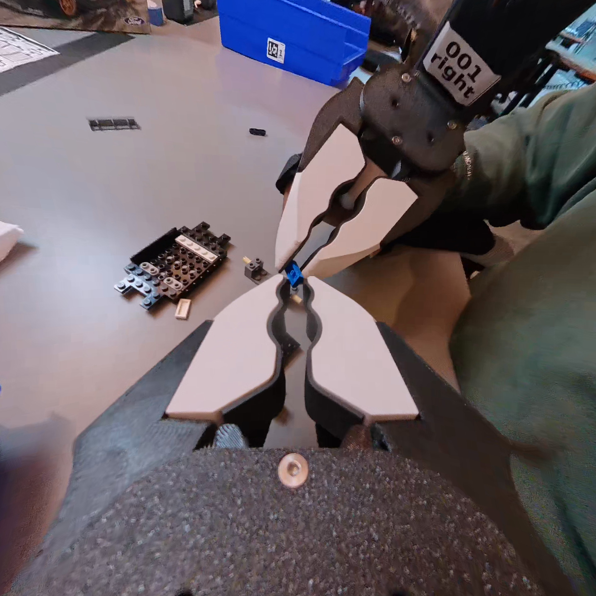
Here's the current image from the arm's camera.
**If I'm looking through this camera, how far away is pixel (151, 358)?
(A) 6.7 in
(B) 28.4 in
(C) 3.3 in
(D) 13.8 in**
A

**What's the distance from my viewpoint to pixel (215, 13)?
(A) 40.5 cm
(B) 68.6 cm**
B

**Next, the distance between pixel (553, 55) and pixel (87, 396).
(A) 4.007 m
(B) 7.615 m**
A

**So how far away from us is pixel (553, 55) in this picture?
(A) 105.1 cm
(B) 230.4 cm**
B

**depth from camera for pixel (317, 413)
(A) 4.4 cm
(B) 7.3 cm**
B

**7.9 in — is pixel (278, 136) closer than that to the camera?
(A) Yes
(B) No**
B

